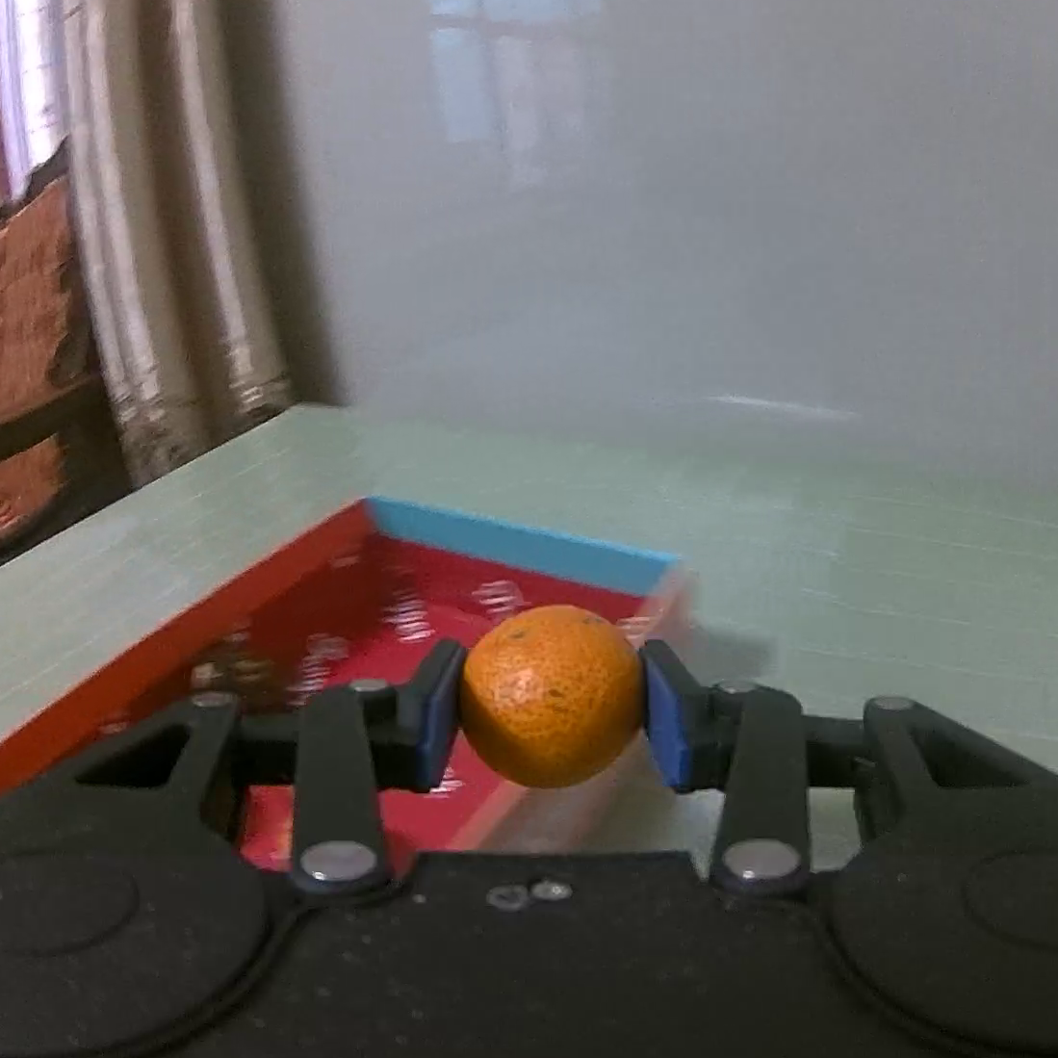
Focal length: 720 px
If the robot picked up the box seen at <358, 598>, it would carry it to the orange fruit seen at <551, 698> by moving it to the right in the frame.
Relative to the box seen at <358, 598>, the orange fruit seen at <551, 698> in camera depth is closer.
